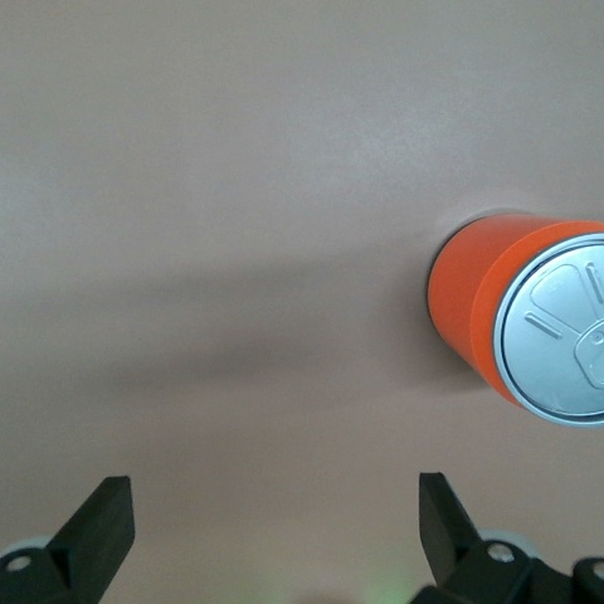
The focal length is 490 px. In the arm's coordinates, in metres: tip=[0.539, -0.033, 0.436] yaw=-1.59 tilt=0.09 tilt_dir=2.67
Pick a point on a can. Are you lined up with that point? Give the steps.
Can: at (573, 313)
Where the gripper would land: (310, 281)
Gap right in the image: about 0.218 m
Gap up in the image: about 0.003 m
Image right, in the arm's axes = (cos(yaw), sin(yaw)) = (cos(-1.59), sin(-1.59)) = (-0.019, -1.000)
Image up, in the arm's axes = (-sin(yaw), cos(yaw)) = (1.000, -0.019)
Move = gap right * image right + gap up * image up = 0.218 * (-0.019, -1.000) + 0.003 * (1.000, -0.019) = (-0.001, -0.218) m
New position = tip + move = (0.539, -0.033) + (-0.001, -0.218) = (0.538, -0.251) m
Length of the move = sqrt((-0.001)^2 + (-0.218)^2) = 0.218 m
Lined up (within 0.02 m)? 0.218 >= 0.02, so no
